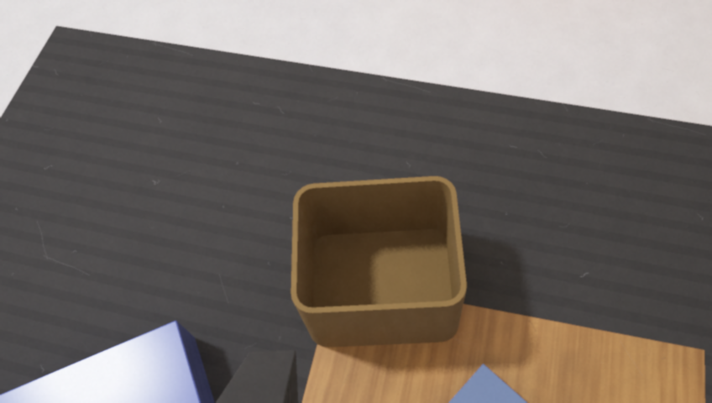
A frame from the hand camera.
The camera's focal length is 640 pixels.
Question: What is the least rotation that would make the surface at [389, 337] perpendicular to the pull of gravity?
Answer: 90°

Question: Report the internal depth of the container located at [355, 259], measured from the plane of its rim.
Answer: 8 cm

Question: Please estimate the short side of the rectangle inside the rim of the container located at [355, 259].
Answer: 9 cm

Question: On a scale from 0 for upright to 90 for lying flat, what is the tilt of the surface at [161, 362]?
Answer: 90°

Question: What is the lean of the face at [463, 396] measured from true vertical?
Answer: 90°

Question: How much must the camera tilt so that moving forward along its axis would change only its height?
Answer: 28°

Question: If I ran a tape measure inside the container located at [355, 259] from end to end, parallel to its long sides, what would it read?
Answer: 11 cm

